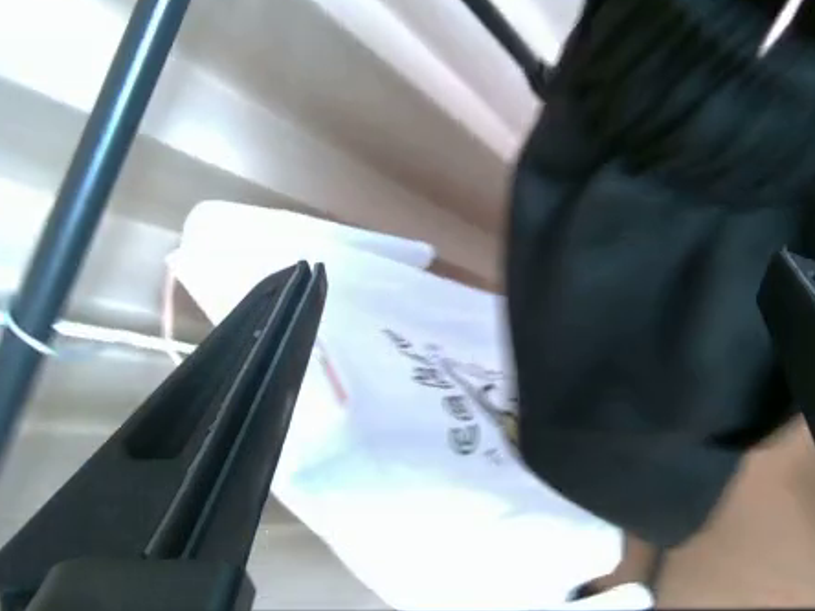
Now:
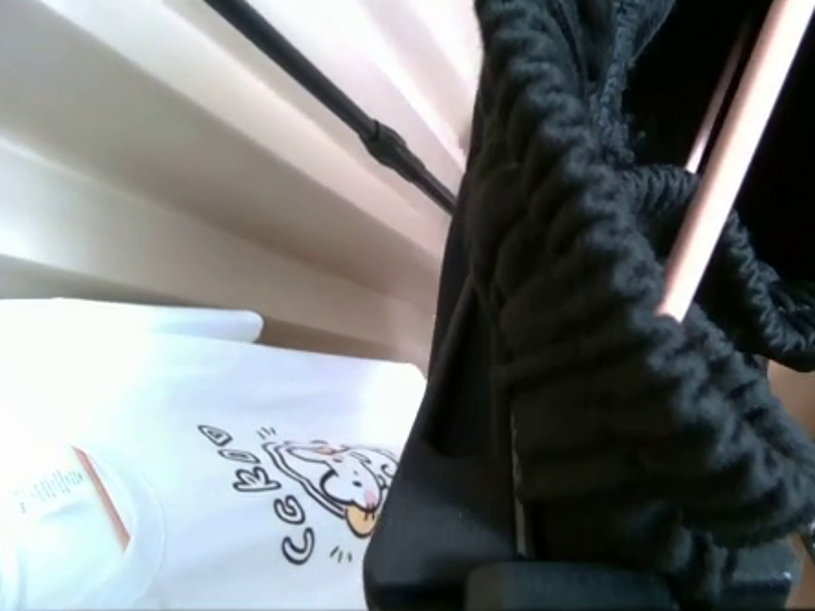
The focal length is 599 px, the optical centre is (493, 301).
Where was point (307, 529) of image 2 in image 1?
[472, 426]
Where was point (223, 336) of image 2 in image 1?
[400, 260]
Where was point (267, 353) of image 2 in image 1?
[434, 280]
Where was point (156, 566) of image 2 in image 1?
[363, 423]
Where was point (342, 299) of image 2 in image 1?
[490, 249]
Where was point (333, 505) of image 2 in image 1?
[490, 413]
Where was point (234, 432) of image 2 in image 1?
[410, 340]
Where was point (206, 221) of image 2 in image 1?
[382, 164]
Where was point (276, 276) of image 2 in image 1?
[436, 220]
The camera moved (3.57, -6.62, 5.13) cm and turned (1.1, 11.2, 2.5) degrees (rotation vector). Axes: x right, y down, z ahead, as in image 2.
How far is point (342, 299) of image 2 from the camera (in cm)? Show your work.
Match in image 1: (490, 249)
Lens distortion: small
Corrected for the turn = (490, 249) rotated by (-1.1, -11.2, -2.5) degrees = (369, 262)
Shift in y = 262 - 299 = -37 px
Pixels from centre = 262 - 301 = -39 px
Depth = (focal length * move down - pixels from centre * move ahead) / shift = (599 * (-6.62) - (-39) * 5.13) / (-37) = (-3965.38 - (-200.07)) / (-37) = -3765.31 / (-37) = 101.8 cm
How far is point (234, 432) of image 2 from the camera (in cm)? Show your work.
Match in image 1: (410, 340)
Lens distortion: small
Corrected for the turn = (410, 340) rotated by (-1.1, -11.2, -2.5) degrees = (288, 360)
Shift in y = 360 - 432 = -72 px
Pixels from centre = 360 - 301 = 59 px
Depth = (focal length * move down - pixels from centre * move ahead) / shift = (599 * (-6.62) - 59 * 5.13) / (-72) = (-3965.38 - 302.67) / (-72) = -4268.05 / (-72) = 59.3 cm
